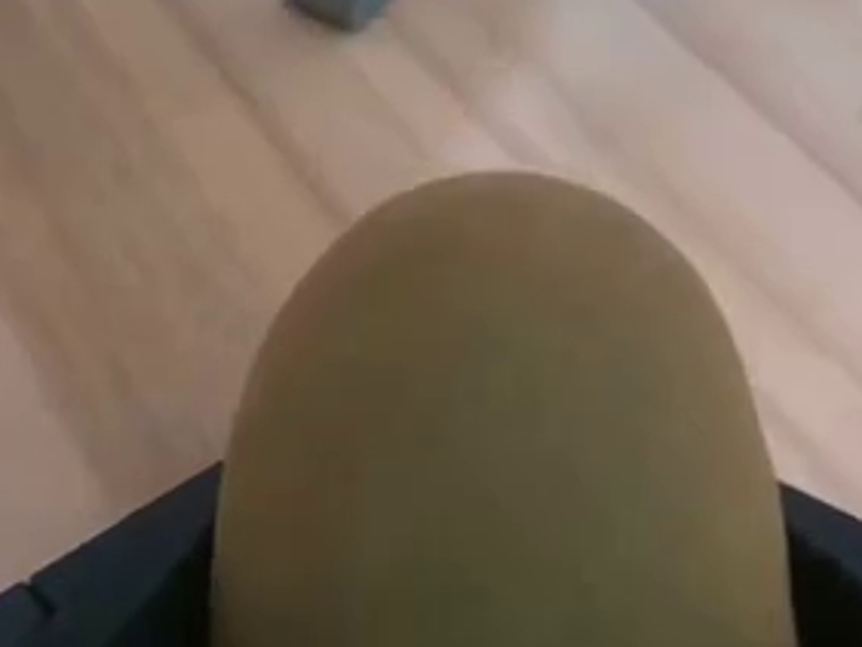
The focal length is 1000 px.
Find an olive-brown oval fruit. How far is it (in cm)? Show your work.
Position in the image: (501, 357)
Edge pixels: (216, 524), (783, 524)
Size in the image = 783 − 216 = 567 px
Real size ≈ 4.6 cm
Distance from the camera = focal length × real size ÷ size in the image = 1000 × 4.6 ÷ 567 = 8.1 cm
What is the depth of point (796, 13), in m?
0.220
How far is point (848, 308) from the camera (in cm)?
16.9
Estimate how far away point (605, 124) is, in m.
0.182
